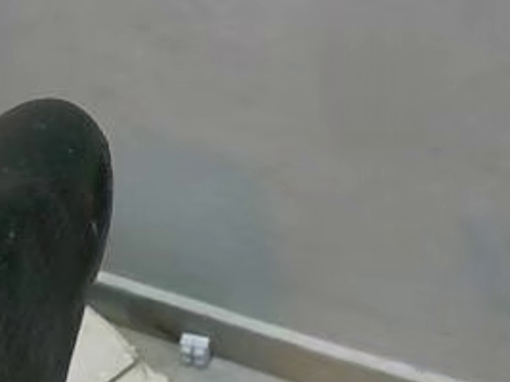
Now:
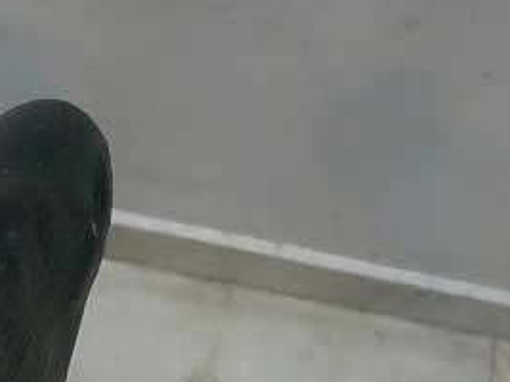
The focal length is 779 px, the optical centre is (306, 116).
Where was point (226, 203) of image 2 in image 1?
[425, 341]
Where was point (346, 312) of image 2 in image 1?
out of view
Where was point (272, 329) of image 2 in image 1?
out of view
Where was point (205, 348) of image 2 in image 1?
out of view
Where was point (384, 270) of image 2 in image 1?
out of view
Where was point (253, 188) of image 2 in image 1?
[454, 327]
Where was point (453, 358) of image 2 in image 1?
out of view
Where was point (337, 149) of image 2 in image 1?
out of view
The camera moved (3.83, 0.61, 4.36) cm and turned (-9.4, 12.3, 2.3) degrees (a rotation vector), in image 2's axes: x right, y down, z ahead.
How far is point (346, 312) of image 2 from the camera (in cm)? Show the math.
Same point in image 1: out of view, so can't triangulate
Depth by eye ≈ 99.5 cm
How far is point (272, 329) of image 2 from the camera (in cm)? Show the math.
Same point in image 1: out of view, so can't triangulate
Depth by eye ≈ 95.1 cm
